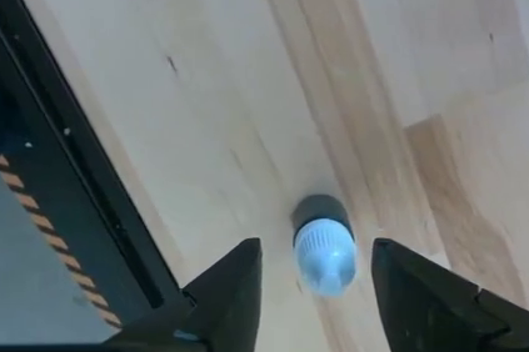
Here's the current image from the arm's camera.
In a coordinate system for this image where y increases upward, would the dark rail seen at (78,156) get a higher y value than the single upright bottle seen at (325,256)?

yes

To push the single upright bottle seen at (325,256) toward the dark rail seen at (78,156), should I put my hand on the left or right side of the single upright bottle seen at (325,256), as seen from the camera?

right

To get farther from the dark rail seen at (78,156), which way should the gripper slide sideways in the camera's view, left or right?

right

